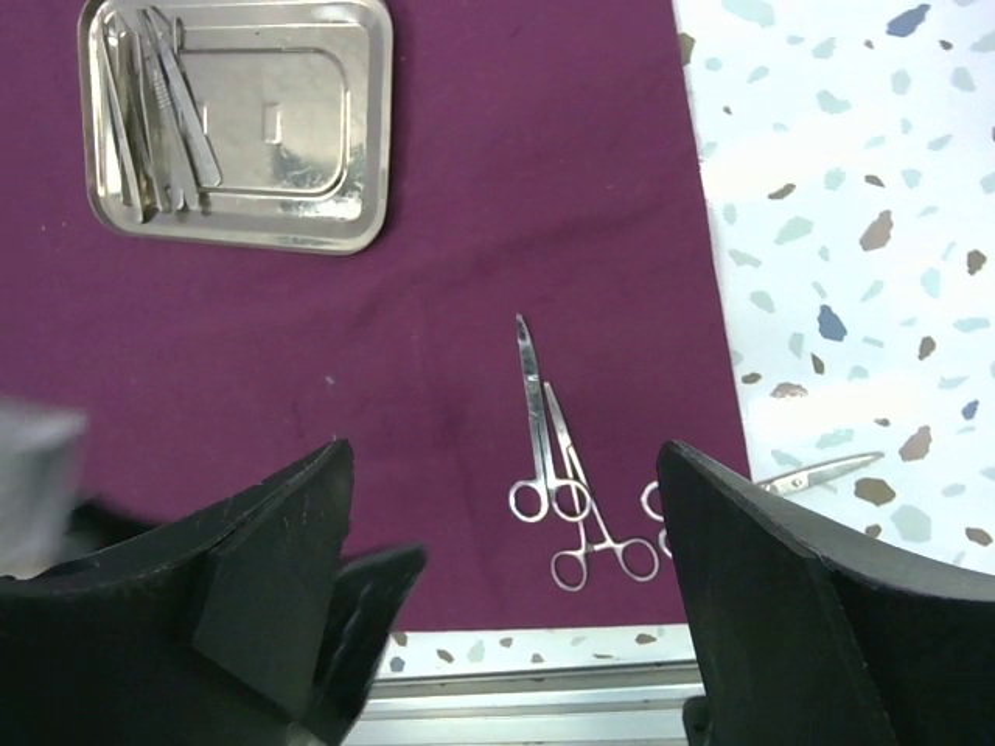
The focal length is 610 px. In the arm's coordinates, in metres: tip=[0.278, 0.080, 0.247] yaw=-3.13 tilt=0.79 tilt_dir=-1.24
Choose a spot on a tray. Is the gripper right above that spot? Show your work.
Tray: pixel (288, 78)
Going straight down, the gripper lands at: (624, 361)
Offset right in the image ≈ -0.223 m
Offset up in the image ≈ 0.183 m
Image right, in the arm's axes = (cos(yaw), sin(yaw)) = (cos(-3.13), sin(-3.13)) = (-1.000, -0.012)
Image up, in the arm's axes = (-sin(yaw), cos(yaw)) = (0.012, -1.000)
Move = offset right · image right + offset up · image up = -0.223 · (-1.000, -0.012) + 0.183 · (0.012, -1.000) = (0.225, -0.180) m
Goal = tip + move = (0.278, 0.080) + (0.225, -0.180) = (0.503, -0.100) m
Distance to move = √(0.225² + (-0.180)²) = 0.288 m
Lined up (within 0.02 m)? 0.288 ≥ 0.02, so no
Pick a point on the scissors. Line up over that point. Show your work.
Scissors: pixel (571, 462)
Going straight down, the gripper lands at: (624, 361)
Offset right in the image ≈ -0.033 m
Offset up in the image ≈ -0.066 m
Image right, in the arm's axes = (cos(yaw), sin(yaw)) = (cos(-3.13), sin(-3.13)) = (-1.000, -0.012)
Image up, in the arm's axes = (-sin(yaw), cos(yaw)) = (0.012, -1.000)
Move = offset right · image right + offset up · image up = -0.033 · (-1.000, -0.012) + (-0.066) · (0.012, -1.000) = (0.032, 0.066) m
Goal = tip + move = (0.278, 0.080) + (0.032, 0.066) = (0.310, 0.146) m
Distance to move = √(0.032² + 0.066²) = 0.073 m
Lined up already (within 0.02 m)? 0.073 ≥ 0.02, so no
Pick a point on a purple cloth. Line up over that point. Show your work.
Purple cloth: pixel (548, 202)
Going straight down, the gripper lands at: (624, 361)
Offset right in the image ≈ -0.048 m
Offset up in the image ≈ 0.096 m
Image right, in the arm's axes = (cos(yaw), sin(yaw)) = (cos(-3.13), sin(-3.13)) = (-1.000, -0.012)
Image up, in the arm's axes = (-sin(yaw), cos(yaw)) = (0.012, -1.000)
Move = offset right · image right + offset up · image up = -0.048 · (-1.000, -0.012) + 0.096 · (0.012, -1.000) = (0.049, -0.095) m
Goal = tip + move = (0.278, 0.080) + (0.049, -0.095) = (0.327, -0.015) m
Distance to move = √(0.049² + (-0.095)²) = 0.107 m
Lined up already (within 0.02 m)? 0.107 ≥ 0.02, so no
